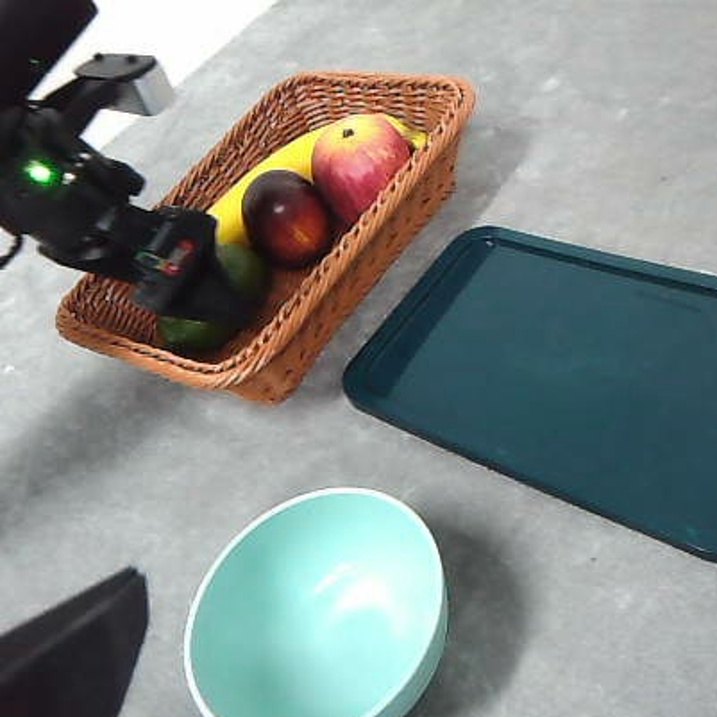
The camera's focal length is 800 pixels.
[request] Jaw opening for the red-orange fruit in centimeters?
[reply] 6.7 centimetres
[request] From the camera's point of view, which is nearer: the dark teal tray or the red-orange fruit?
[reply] the dark teal tray
